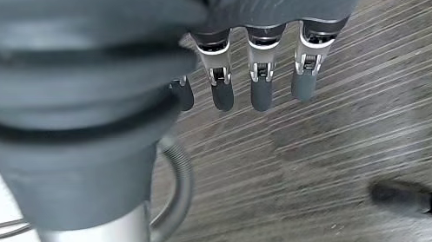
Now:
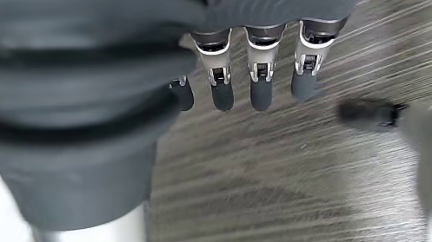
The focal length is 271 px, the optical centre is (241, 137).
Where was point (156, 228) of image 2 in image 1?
out of view
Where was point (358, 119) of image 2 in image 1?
[392, 202]
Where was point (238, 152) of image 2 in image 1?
[264, 227]
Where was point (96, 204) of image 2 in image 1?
on the gripper
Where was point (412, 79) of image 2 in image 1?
out of view
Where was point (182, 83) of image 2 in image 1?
on the gripper
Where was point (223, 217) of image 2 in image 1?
out of view
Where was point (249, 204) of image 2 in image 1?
out of view
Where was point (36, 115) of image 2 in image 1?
on the gripper
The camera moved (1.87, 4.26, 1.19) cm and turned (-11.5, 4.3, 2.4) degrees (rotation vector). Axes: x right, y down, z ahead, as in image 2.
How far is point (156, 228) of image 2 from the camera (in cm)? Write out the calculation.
Same point in image 1: out of view, so can't triangulate
Depth by eye ≈ 74.2 cm
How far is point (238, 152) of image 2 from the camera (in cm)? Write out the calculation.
Same point in image 1: (264, 227)
Lens distortion: small
With the camera's turn undone = (264, 227) rotated by (11.5, -4.3, -2.4) degrees = (245, 169)
Disparity in y = 169 − 152 = 17 px
Pixels from centre = 169 − 137 = 32 px
Depth = (focal length × move down − pixels from centre × move ahead) / disparity = (271 × 4.26 − 32 × 1.19) / 17 = (1154.46 − 38.08) / 17 = 1116.38 / 17 = 65.7 cm
